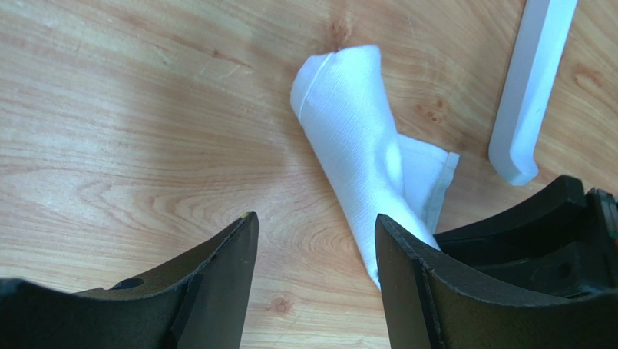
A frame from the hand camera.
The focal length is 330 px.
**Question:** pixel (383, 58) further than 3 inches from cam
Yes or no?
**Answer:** yes

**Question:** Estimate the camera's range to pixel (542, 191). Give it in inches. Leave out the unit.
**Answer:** 6.9

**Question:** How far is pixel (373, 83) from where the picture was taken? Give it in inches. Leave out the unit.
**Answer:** 6.9

